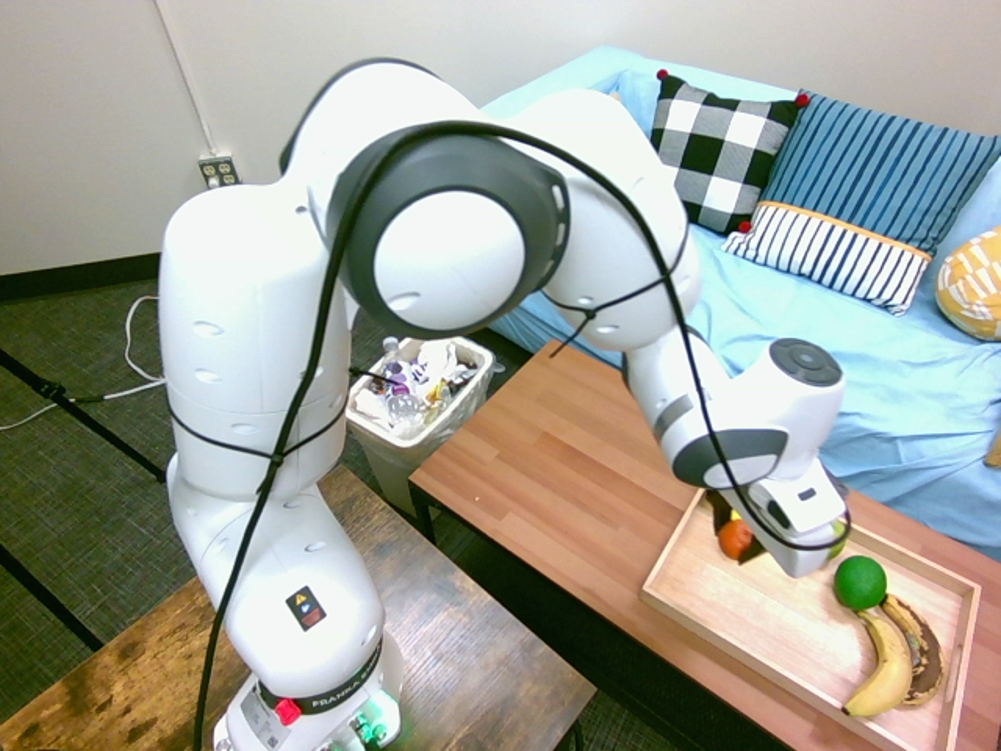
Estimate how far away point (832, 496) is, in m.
0.65
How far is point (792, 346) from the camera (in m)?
0.59
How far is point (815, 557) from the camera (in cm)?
66.5
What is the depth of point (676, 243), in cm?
42.3
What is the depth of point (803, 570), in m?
0.67
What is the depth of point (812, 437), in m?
0.60
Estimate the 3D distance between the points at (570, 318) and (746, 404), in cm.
22.8
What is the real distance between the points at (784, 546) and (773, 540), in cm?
1.8
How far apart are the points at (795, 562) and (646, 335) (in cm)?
38.4
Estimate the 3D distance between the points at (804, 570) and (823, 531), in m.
0.06
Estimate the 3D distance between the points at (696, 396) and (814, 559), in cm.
24.1
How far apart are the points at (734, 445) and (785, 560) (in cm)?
20.8
